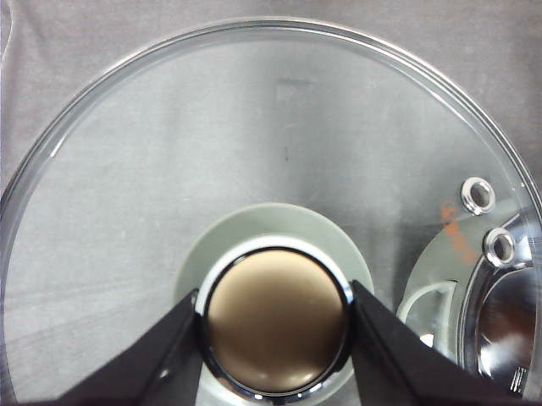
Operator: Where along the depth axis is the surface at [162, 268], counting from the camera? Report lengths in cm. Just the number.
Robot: 40.7
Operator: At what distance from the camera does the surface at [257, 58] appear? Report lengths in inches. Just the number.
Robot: 17.9
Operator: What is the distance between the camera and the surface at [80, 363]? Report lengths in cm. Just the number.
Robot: 38.7
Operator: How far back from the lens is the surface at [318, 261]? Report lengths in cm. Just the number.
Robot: 11.1
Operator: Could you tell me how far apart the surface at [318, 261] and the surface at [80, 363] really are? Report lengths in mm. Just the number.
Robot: 377
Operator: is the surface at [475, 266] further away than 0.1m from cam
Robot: Yes.
